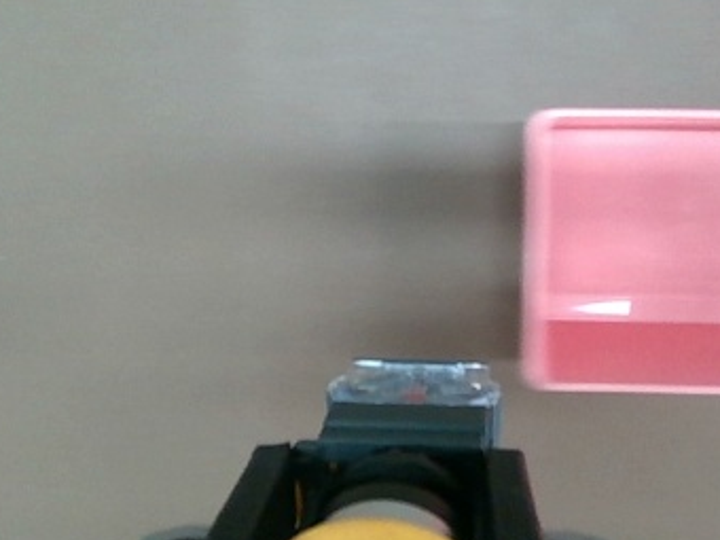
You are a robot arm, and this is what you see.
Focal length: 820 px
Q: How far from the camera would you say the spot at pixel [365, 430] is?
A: 6.4 in.
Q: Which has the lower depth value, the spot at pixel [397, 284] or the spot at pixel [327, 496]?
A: The spot at pixel [327, 496].
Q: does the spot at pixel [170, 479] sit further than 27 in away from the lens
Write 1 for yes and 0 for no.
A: 0
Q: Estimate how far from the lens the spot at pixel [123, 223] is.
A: 15.7 in.
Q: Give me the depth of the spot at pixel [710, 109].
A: 13.9 in.
